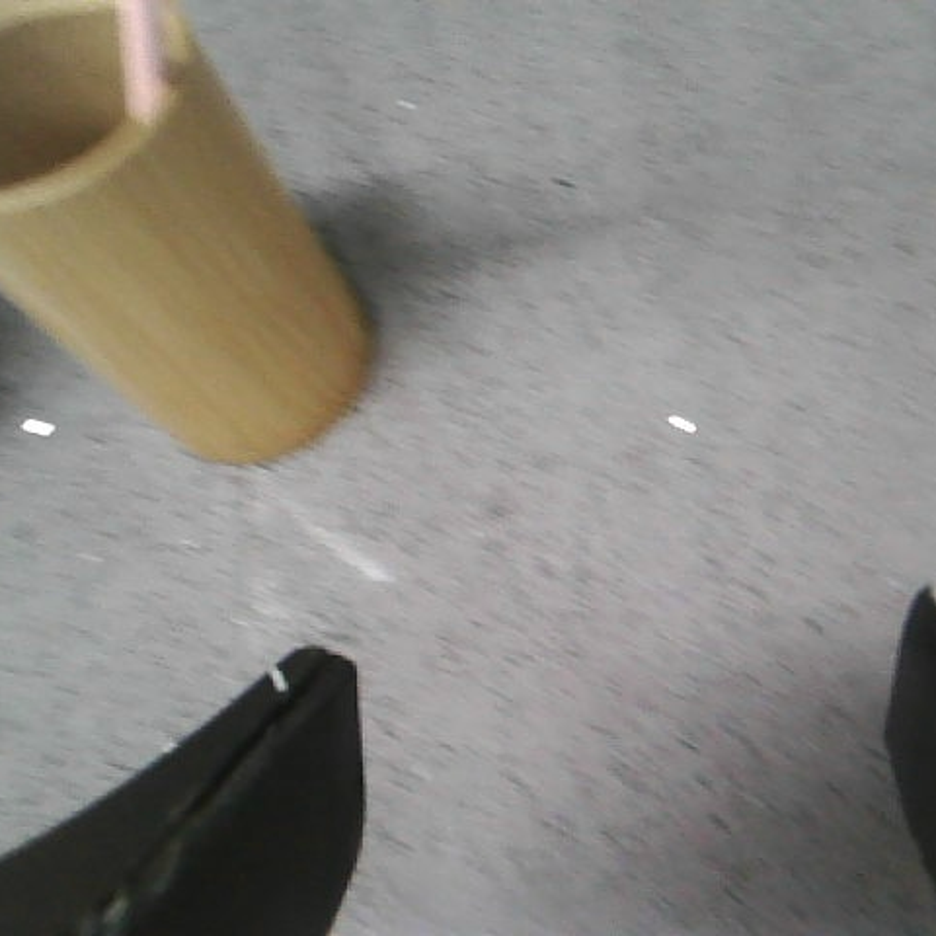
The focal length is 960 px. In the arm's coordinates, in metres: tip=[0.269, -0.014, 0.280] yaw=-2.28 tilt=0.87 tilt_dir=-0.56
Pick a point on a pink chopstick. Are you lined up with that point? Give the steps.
Pink chopstick: at (135, 73)
Spot straight below the gripper: (730, 851)
Offset right in the picture ~ -0.114 m
Offset up in the picture ~ 0.155 m
Picture right, in the arm's axes = (cos(yaw), sin(yaw)) = (cos(-2.28), sin(-2.28)) = (-0.651, -0.759)
Picture up, in the arm's axes = (-sin(yaw), cos(yaw)) = (0.759, -0.651)
Move = offset right * picture right + offset up * picture up = -0.114 * (-0.651, -0.759) + 0.155 * (0.759, -0.651) = (0.192, -0.014) m
Goal = tip + move = (0.269, -0.014) + (0.192, -0.014) = (0.461, -0.028) m
Length of the move = sqrt(0.192**2 + (-0.014)**2) = 0.193 m
Lined up (within 0.02 m)? 0.193 >= 0.02, so no
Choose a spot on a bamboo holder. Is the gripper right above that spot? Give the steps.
Bamboo holder: at (153, 242)
Spot straight below the gripper: (730, 851)
Offset right in the picture ~ -0.123 m
Offset up in the picture ~ 0.131 m
Picture right, in the arm's axes = (cos(yaw), sin(yaw)) = (cos(-2.28), sin(-2.28)) = (-0.651, -0.759)
Picture up, in the arm's axes = (-sin(yaw), cos(yaw)) = (0.759, -0.651)
Move = offset right * picture right + offset up * picture up = -0.123 * (-0.651, -0.759) + 0.131 * (0.759, -0.651) = (0.180, 0.008) m
Goal = tip + move = (0.269, -0.014) + (0.180, 0.008) = (0.449, -0.006) m
Length of the move = sqrt(0.180**2 + 0.008**2) = 0.180 m
Lined up (within 0.02 m)? 0.180 >= 0.02, so no
